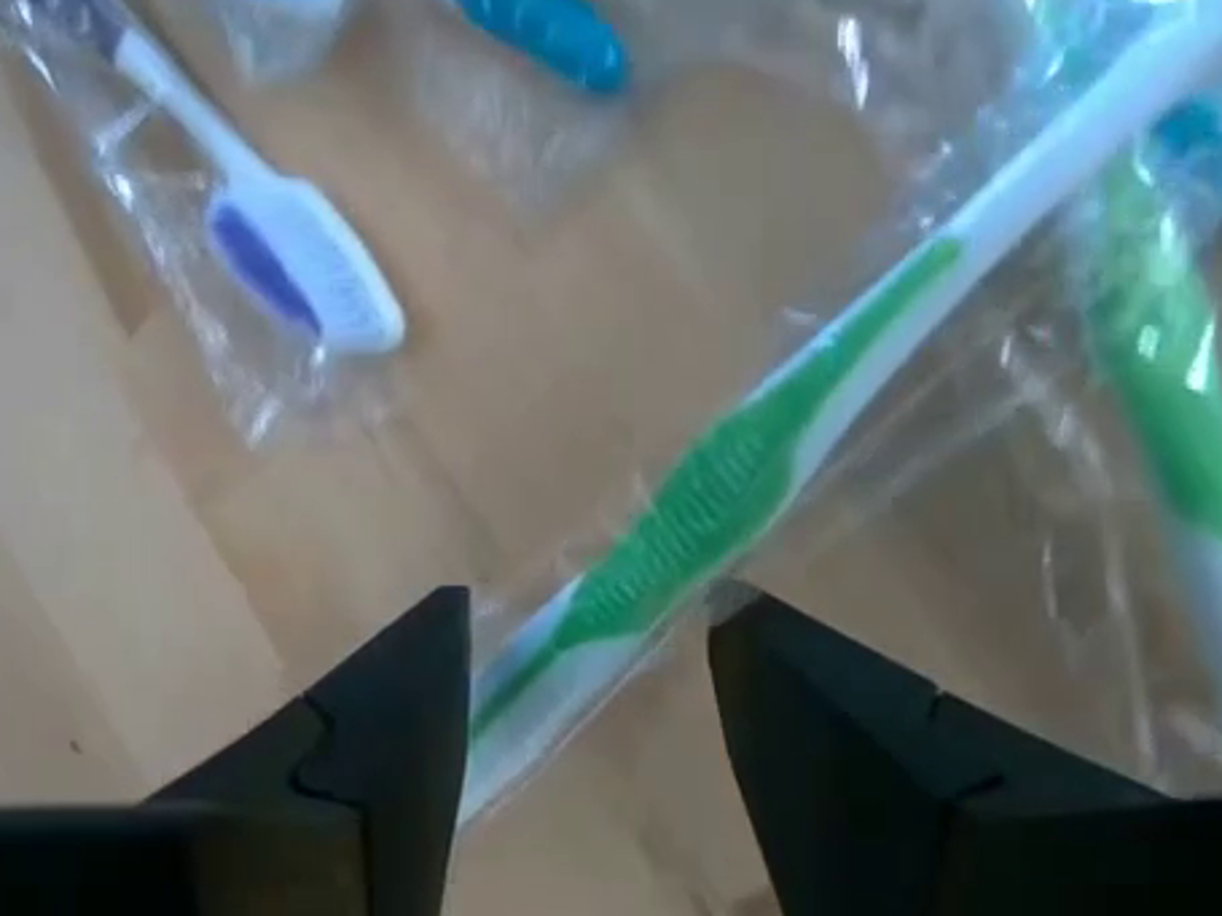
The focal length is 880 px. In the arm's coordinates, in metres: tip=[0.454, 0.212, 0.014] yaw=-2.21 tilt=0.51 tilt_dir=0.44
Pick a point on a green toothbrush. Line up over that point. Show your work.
Green toothbrush: at (705, 506)
Spot straight below the gripper: (618, 603)
Offset right in the picture ≈ 0.011 m
Offset up in the picture ≈ 0.014 m
Picture right, in the arm's axes = (cos(yaw), sin(yaw)) = (cos(-2.21), sin(-2.21)) = (-0.597, -0.803)
Picture up, in the arm's axes = (-sin(yaw), cos(yaw)) = (0.803, -0.597)
Move = offset right * picture right + offset up * picture up = 0.011 * (-0.597, -0.803) + 0.014 * (0.803, -0.597) = (0.005, -0.017) m
Target = tip + move = (0.454, 0.212) + (0.005, -0.017) = (0.459, 0.195) m
Length of the move = sqrt(0.005^2 + (-0.017)^2) = 0.018 m
Lined up before the move (within 0.02 m)? 0.018 < 0.02, so yes
